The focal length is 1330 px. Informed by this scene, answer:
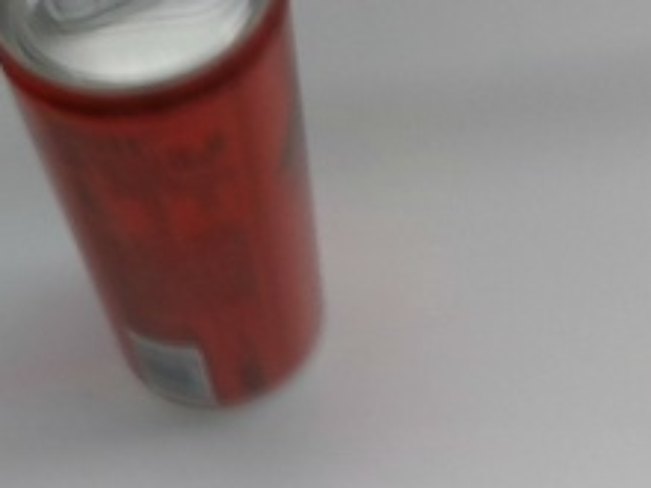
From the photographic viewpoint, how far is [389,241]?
1.219 ft

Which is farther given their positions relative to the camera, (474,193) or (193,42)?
(474,193)

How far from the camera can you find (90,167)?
0.795 feet

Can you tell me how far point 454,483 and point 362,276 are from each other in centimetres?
6.0

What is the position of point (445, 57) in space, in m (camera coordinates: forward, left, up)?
(0.401, -0.035, 0.055)

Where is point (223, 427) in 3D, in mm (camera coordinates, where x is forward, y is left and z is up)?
(354, 27, -48)

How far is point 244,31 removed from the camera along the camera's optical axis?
8.97 inches

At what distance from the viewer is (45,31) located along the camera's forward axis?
0.23m

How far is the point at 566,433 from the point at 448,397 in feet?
0.09

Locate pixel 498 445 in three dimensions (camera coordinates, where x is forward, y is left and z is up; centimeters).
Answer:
(34.2, -4.1, -4.8)

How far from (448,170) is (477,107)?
0.02m

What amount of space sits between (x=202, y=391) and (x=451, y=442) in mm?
63

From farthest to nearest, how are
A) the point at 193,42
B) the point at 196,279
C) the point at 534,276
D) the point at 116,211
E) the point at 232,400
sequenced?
1. the point at 534,276
2. the point at 232,400
3. the point at 196,279
4. the point at 116,211
5. the point at 193,42

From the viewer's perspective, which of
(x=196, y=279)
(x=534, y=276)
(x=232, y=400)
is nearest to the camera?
(x=196, y=279)

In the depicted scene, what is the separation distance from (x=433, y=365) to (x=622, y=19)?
12.5 cm

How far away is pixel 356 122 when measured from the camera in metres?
0.39

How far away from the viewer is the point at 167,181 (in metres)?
0.24

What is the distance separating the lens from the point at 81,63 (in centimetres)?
22.8

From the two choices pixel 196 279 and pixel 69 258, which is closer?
pixel 196 279

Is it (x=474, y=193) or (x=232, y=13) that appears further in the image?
(x=474, y=193)

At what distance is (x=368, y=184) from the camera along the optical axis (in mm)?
380

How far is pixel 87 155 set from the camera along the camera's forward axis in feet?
0.79

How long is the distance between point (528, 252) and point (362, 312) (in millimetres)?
46
